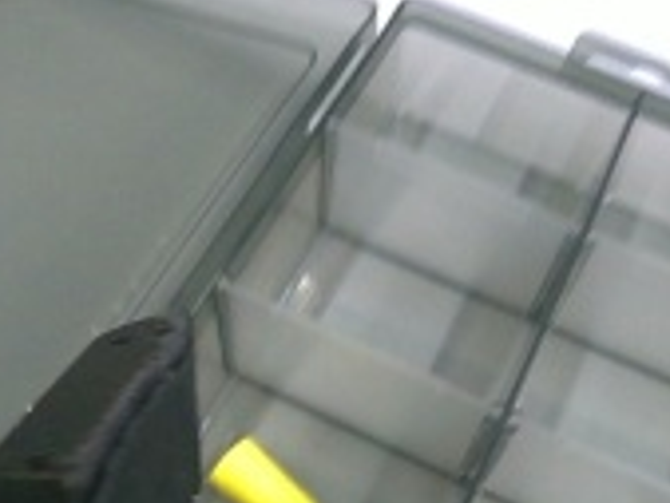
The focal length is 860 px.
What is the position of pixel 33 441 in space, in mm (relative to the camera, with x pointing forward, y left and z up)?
(73, 25, -16)

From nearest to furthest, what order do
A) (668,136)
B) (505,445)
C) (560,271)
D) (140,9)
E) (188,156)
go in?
(505,445) → (560,271) → (668,136) → (188,156) → (140,9)

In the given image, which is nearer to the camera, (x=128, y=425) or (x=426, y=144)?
(x=128, y=425)

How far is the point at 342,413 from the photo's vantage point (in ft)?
0.653

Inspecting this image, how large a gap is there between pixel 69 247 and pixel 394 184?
0.085m

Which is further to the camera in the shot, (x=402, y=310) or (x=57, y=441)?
(x=402, y=310)

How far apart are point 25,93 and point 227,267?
0.356 feet

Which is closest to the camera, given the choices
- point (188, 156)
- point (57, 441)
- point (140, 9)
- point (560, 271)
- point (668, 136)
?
point (57, 441)

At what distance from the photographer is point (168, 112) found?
24.8 cm

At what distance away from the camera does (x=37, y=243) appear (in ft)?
0.741

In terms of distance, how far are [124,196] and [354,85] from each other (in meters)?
0.068

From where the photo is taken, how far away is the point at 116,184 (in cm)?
23.6

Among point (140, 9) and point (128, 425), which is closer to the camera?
point (128, 425)

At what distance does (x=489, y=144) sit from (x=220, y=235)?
3.72 inches

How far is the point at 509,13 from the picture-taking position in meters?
0.284

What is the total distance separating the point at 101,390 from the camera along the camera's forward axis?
8.2 centimetres

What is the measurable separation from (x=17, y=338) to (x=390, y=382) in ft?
0.306

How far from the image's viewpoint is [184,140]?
242 mm

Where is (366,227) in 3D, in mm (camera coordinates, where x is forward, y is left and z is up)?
(226, -9, 6)

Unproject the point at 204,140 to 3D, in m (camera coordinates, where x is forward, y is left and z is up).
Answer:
(0.242, 0.035, 0.030)

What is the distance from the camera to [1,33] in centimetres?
26.5

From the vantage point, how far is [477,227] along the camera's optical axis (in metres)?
0.205

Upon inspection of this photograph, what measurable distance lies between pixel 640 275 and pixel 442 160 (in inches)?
3.04
